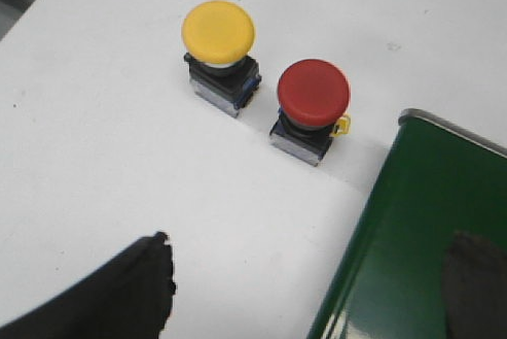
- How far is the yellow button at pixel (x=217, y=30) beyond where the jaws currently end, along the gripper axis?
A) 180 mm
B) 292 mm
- A
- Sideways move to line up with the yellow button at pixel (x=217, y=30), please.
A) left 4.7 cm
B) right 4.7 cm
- A
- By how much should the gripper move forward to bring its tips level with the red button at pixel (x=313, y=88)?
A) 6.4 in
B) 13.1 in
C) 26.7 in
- A
